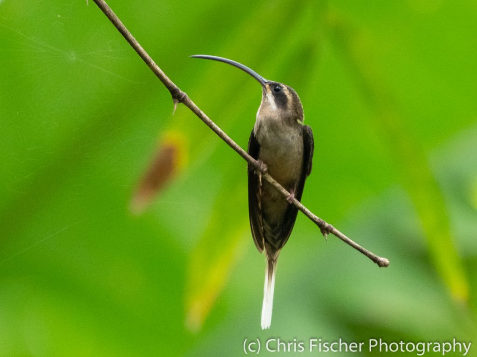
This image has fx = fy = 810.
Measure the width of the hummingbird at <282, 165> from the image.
3.0 cm or so.
